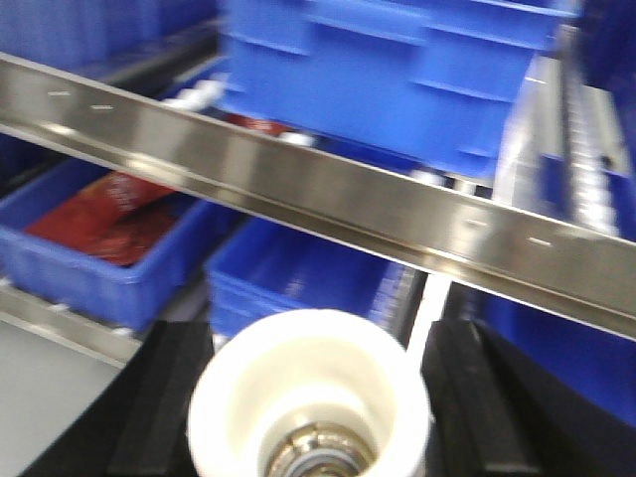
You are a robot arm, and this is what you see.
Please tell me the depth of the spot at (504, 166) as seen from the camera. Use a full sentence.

In camera coordinates, the spot at (504, 166) has a depth of 23.5in.

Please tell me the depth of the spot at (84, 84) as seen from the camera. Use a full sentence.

In camera coordinates, the spot at (84, 84) has a depth of 21.0in.

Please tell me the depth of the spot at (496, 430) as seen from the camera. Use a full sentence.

In camera coordinates, the spot at (496, 430) has a depth of 3.2in.

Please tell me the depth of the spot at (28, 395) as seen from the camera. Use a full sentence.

In camera coordinates, the spot at (28, 395) has a depth of 49.7in.

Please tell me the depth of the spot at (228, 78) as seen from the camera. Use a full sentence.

In camera coordinates, the spot at (228, 78) has a depth of 20.4in.

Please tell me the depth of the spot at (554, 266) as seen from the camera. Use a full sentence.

In camera coordinates, the spot at (554, 266) has a depth of 18.5in.

